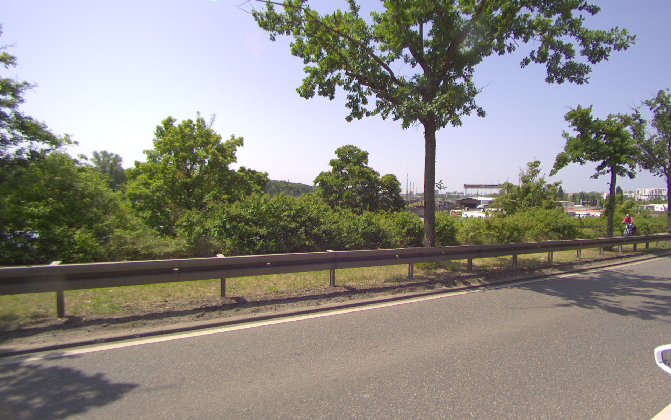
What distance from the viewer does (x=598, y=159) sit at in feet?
49.9

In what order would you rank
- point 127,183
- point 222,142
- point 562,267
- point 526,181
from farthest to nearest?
point 526,181 → point 222,142 → point 127,183 → point 562,267

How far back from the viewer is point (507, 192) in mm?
24057

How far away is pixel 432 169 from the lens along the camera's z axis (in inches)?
333

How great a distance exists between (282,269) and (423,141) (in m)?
4.85

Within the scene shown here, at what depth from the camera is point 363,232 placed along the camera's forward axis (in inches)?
455

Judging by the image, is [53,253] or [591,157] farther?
[591,157]

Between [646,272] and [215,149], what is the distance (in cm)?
1302

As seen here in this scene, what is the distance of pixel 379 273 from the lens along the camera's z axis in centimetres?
765

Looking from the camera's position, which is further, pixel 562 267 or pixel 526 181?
pixel 526 181

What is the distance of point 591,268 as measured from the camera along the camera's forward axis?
32.4ft

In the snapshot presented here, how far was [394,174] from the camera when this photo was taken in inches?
784

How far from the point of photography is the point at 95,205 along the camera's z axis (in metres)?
8.31

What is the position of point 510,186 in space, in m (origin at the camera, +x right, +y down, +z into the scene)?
(12.41, -1.83, 24.82)

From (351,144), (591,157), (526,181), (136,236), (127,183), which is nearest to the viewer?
(136,236)

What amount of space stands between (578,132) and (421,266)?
494 inches

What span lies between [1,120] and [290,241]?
8.23 metres

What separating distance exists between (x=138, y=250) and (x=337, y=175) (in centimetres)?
1231

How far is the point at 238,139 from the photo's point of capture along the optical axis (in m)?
12.3

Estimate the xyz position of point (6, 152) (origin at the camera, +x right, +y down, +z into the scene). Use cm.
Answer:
(-823, -142, 855)

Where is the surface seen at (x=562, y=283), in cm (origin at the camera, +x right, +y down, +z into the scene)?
(504, 153, 773)

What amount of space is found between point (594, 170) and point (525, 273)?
33.7 feet
